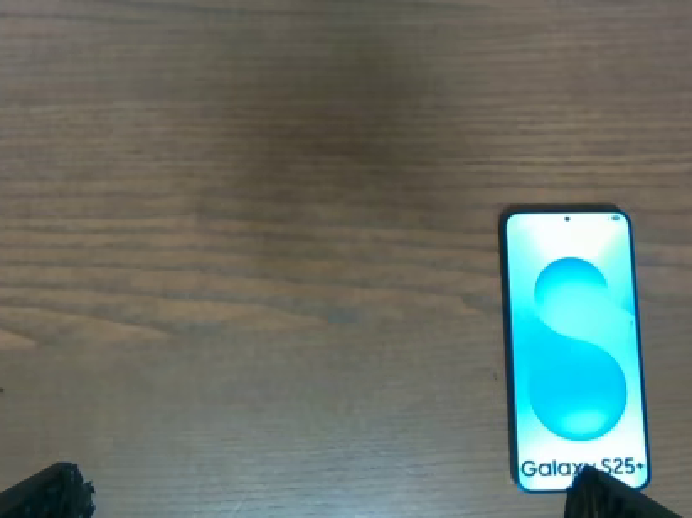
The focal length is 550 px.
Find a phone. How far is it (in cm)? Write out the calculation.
Position in the image: (573, 342)
Opposite edges: (507, 353), (639, 343)
Size in the image = sqrt((639 - 507)^2 + (353 - 343)^2) = 132 px
Real size ≈ 7.5 cm
Distance = focal length * real size / size in the image = 550 * 7.5 / 132 = 31.2 cm
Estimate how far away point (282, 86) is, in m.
0.32
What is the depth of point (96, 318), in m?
0.30
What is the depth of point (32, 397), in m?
0.30
